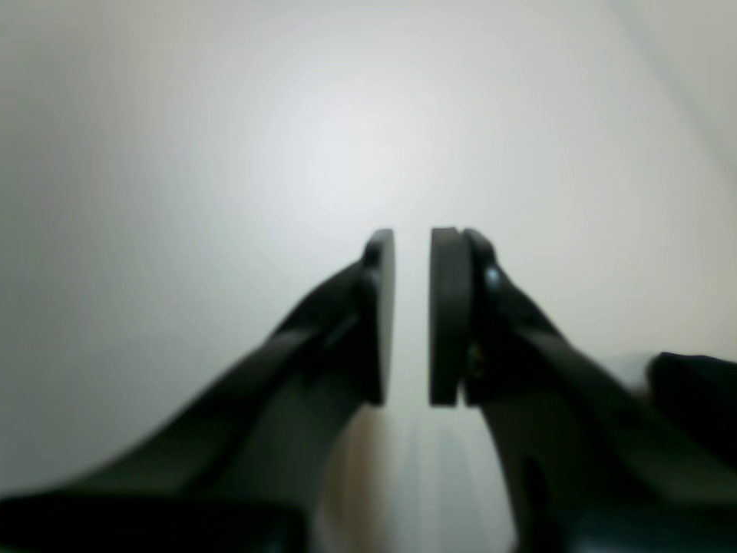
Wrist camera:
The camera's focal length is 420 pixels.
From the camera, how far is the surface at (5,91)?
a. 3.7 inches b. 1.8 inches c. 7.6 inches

c.

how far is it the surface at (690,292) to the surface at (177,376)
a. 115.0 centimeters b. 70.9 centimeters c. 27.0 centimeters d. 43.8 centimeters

c.

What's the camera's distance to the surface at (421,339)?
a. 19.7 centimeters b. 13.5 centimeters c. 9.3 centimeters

a.

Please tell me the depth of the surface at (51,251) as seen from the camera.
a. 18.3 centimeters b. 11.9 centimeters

a.

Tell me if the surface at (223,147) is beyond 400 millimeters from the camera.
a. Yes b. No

b.

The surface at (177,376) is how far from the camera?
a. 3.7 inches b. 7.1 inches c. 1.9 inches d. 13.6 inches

b.

